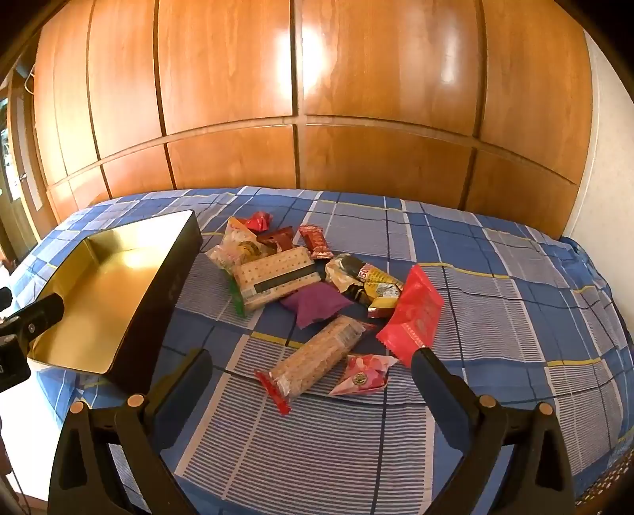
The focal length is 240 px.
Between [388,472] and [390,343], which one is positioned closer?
[388,472]

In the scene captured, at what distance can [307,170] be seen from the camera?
0.517 meters

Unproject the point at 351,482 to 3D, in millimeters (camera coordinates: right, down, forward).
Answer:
(27, 144, 124)

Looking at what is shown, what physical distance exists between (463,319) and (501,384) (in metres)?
0.090

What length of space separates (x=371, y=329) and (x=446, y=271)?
158mm

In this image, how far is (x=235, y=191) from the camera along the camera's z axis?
50.6cm

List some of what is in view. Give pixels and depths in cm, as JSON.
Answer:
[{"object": "red packet", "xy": [416, 317], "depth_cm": 20.3}, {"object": "yellow-black wrapper", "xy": [369, 283], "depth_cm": 25.4}, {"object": "purple pouch", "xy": [315, 303], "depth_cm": 22.4}, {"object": "flat cracker pack", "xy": [274, 277], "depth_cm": 25.7}, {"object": "tin", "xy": [167, 285], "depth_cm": 22.9}, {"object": "cracker sleeve", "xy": [313, 363], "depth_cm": 18.3}]

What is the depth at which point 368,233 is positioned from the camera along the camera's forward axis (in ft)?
1.222

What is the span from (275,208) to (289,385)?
341mm

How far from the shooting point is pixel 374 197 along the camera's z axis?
48.0 cm

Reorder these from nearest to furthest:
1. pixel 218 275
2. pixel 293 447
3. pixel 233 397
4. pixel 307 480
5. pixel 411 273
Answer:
pixel 307 480 < pixel 293 447 < pixel 233 397 < pixel 411 273 < pixel 218 275

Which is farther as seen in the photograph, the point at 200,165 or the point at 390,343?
the point at 200,165

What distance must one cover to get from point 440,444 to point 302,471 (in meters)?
0.107

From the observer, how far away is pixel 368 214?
1.382 feet

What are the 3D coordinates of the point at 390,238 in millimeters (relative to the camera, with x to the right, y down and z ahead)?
(123, -59, 363)

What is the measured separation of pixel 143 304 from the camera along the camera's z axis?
0.182 metres

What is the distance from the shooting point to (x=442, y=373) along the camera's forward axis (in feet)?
0.254

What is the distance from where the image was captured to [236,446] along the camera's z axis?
14.4 cm
